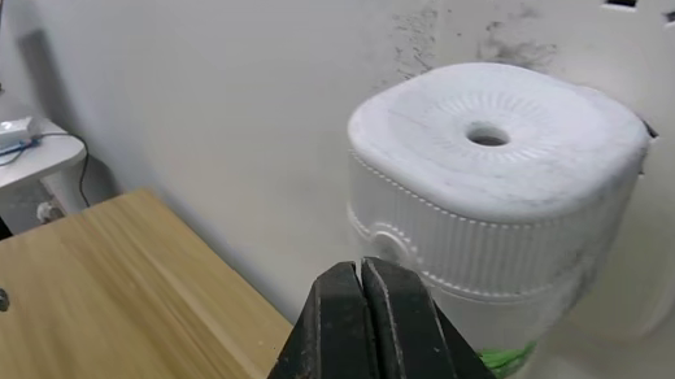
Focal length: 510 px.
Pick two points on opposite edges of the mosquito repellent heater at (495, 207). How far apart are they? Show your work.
Physical size ≈ 6.8 cm
Opposite edges: (350, 116), (596, 271)
Apparent size = √((596 − 350)² + (271 − 116)²) = 291 px
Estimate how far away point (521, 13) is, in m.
0.14
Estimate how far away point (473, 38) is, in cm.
15.4
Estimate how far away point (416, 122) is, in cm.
11.6
